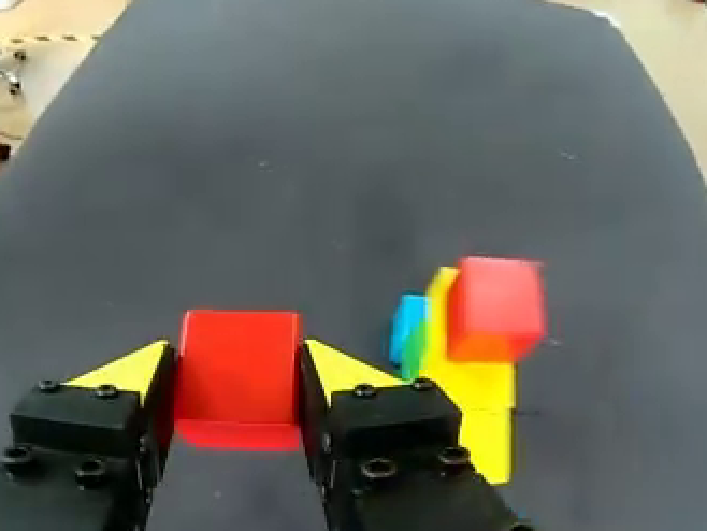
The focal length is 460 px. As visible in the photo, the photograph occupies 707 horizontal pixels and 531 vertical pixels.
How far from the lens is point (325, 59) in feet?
1.32

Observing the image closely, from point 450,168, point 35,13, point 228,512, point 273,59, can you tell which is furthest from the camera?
point 35,13

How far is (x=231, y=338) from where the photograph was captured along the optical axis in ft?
0.35

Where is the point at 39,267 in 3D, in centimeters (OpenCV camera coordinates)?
(-21.6, 1.0, 26.5)

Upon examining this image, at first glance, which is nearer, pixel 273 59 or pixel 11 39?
pixel 273 59

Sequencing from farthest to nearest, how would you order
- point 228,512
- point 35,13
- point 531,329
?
point 35,13 > point 228,512 > point 531,329

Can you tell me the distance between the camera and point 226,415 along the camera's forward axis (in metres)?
0.09

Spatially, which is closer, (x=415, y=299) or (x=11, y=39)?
(x=415, y=299)

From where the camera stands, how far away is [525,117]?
0.38m

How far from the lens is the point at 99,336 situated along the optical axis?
0.25 meters

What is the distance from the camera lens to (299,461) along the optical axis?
22.6 centimetres

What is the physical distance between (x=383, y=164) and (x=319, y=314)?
13.1 centimetres

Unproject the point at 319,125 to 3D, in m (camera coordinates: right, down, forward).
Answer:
(-0.026, -0.112, 0.354)

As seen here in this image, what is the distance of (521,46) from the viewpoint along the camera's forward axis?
447 millimetres

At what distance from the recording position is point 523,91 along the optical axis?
0.40m

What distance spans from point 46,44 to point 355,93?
212.2cm

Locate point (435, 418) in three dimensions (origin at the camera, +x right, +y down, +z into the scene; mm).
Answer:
(15, 27, 76)

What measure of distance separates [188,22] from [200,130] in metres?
0.19

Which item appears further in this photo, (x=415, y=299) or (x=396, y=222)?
(x=396, y=222)

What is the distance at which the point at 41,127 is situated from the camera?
1.096ft

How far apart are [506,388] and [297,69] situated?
34.1 cm

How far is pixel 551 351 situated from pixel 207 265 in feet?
0.75

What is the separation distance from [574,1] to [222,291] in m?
2.86
